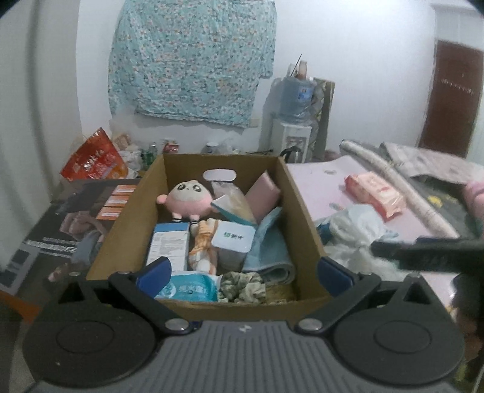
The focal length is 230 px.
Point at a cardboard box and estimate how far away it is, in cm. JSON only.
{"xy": [123, 250], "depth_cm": 27.6}
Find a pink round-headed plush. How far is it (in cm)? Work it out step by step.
Location: (189, 199)
Endpoints: (171, 213), (207, 189)
Size in the image = √((207 - 171)² + (213 - 189)²) = 43 px
Physical size ≈ 8.3 cm
Distance = focal length × physical size / size in the image = 230 × 8.3 / 43 = 44.4 cm
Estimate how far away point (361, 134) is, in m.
2.081
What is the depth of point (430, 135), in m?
2.042
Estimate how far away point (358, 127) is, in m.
2.028
